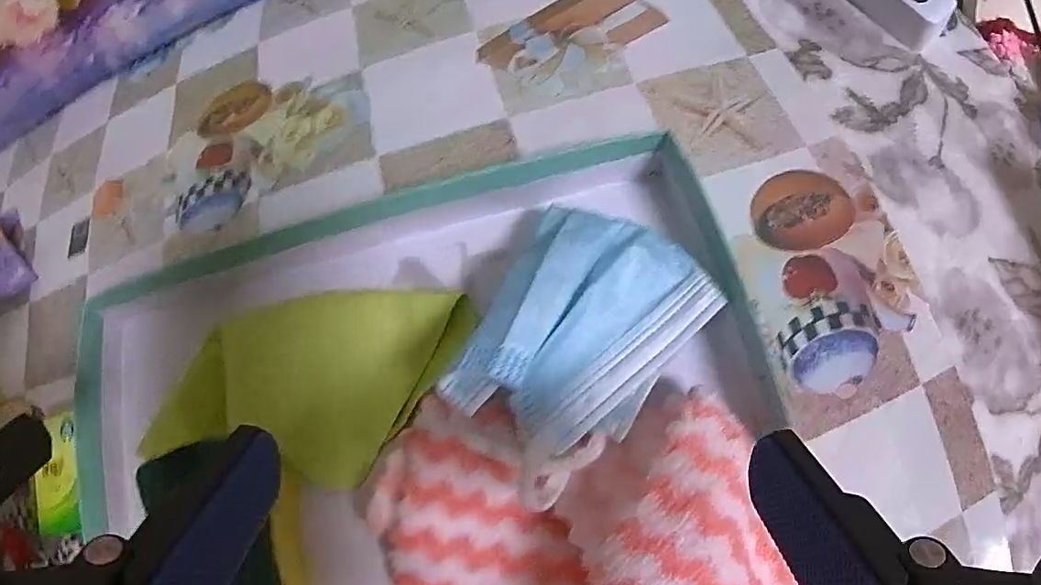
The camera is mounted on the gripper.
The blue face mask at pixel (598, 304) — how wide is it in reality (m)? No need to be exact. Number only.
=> 0.06
